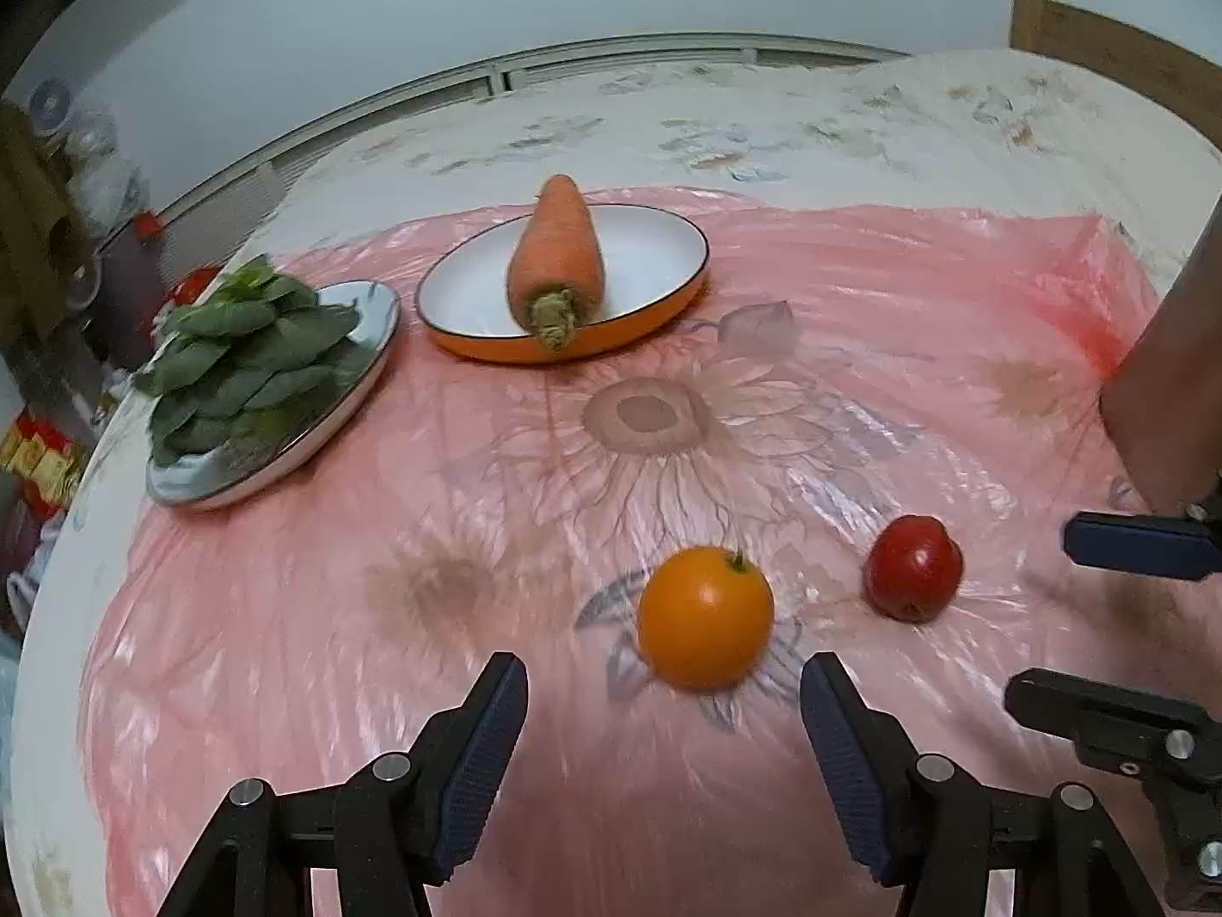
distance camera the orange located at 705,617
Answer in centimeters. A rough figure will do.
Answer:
Somewhere near 14cm.
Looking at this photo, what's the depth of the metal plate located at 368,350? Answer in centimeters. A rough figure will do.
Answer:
That's 24cm.
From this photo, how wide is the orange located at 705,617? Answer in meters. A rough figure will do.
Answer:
The orange located at 705,617: about 0.04m.
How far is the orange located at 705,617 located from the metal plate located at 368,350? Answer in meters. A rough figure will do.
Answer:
Looks like 0.23m.
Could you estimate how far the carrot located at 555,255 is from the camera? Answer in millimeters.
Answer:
Somewhere near 223mm.
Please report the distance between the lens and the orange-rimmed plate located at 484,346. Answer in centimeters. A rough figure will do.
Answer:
Maybe 23cm.
